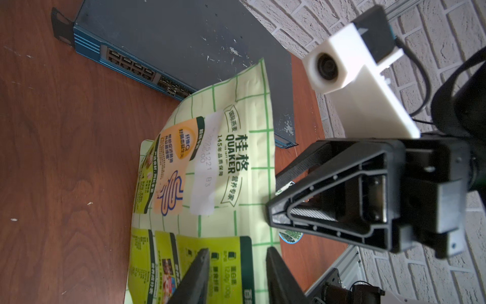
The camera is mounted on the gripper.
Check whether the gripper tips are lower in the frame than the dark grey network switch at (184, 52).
Yes

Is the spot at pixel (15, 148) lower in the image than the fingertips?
No

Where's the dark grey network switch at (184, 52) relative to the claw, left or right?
Left

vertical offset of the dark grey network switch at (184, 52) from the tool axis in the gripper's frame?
4.1 inches up

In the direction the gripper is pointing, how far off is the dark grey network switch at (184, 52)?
About 10.2 inches

